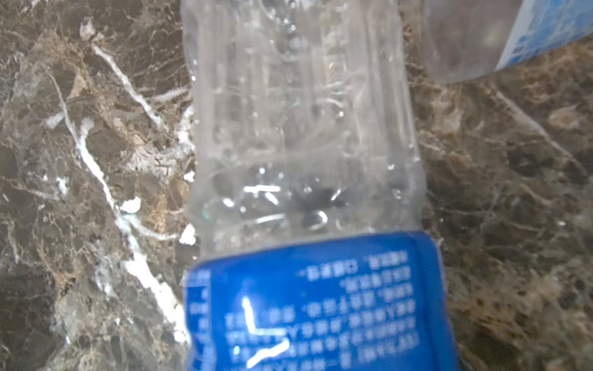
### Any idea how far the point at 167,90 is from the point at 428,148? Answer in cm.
13.4 centimeters

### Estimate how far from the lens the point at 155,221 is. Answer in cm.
15.5 centimeters

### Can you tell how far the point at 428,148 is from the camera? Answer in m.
0.108 meters

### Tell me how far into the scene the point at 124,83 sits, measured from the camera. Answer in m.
0.185 meters

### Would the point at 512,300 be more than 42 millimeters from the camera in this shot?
Yep

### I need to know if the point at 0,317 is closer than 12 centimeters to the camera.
Nope

